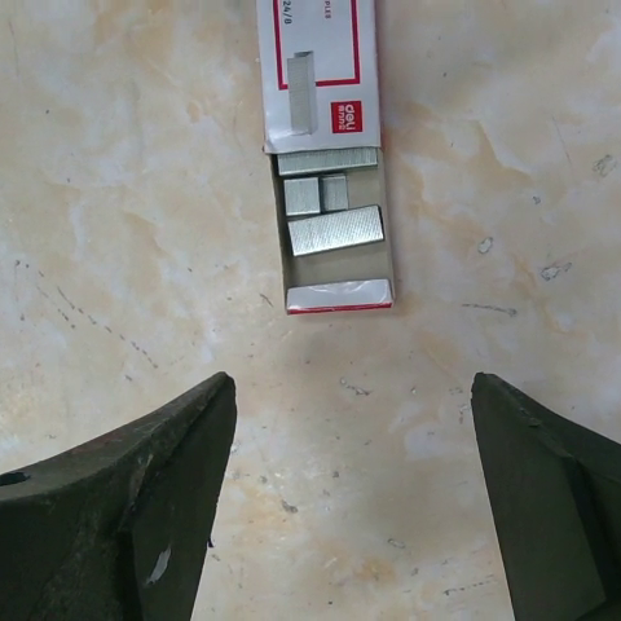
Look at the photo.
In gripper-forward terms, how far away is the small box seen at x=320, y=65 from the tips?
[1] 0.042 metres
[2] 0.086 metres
[2] 0.086 metres
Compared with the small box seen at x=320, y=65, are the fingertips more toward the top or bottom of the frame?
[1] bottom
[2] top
[1] bottom
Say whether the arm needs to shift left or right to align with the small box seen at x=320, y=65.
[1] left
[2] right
[1] left
